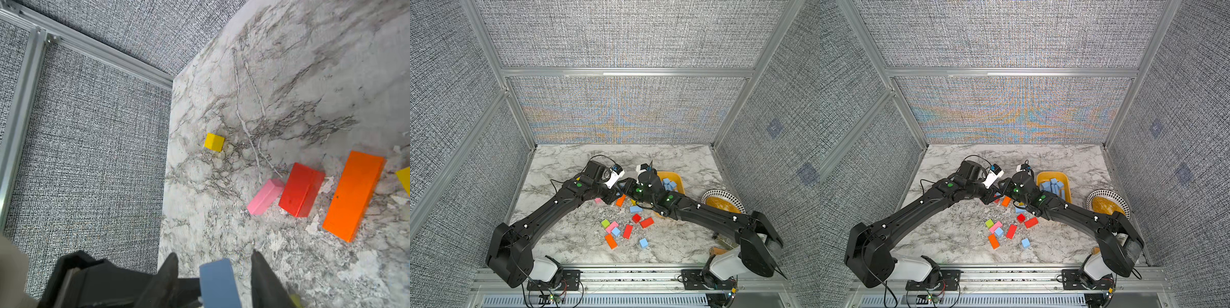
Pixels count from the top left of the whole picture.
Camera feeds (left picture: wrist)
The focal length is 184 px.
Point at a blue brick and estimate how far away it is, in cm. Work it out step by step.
Pixel: (218, 293)
Endpoints: (202, 299), (238, 293)
Apparent span = √((238 - 202)² + (299 - 293)²) = 36 px
Real span ≈ 1.6 cm
Distance from the camera = focal length · real span / apparent span = 184 · 1.6 / 36 = 8.2 cm
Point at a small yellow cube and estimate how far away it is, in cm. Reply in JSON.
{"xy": [213, 142], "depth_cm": 40.4}
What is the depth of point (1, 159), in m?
0.45
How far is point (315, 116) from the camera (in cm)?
26.4
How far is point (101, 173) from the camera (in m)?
0.59
